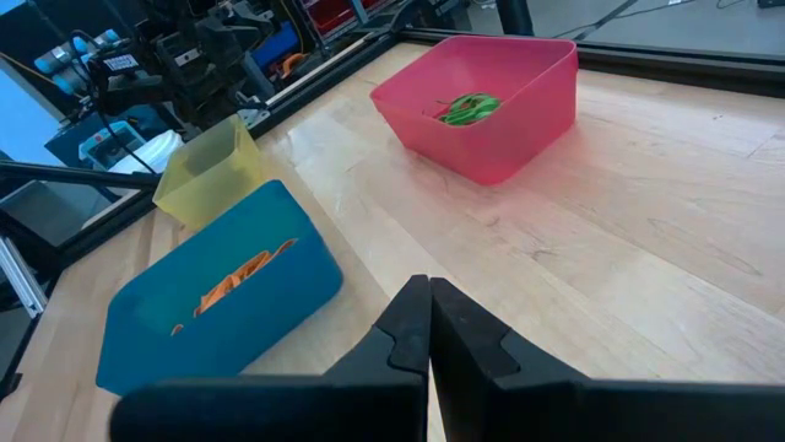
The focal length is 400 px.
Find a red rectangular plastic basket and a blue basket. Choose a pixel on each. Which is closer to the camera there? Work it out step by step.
Red rectangular plastic basket: at (521, 69), depth ≈ 38.5 cm
Blue basket: at (222, 339), depth ≈ 28.5 cm
Comparison: 28.5 < 38.5
Closer to the camera: blue basket
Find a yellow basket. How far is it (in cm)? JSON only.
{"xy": [214, 173], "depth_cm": 49.7}
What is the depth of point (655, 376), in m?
0.19
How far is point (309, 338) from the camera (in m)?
0.31
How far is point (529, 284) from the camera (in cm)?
25.6
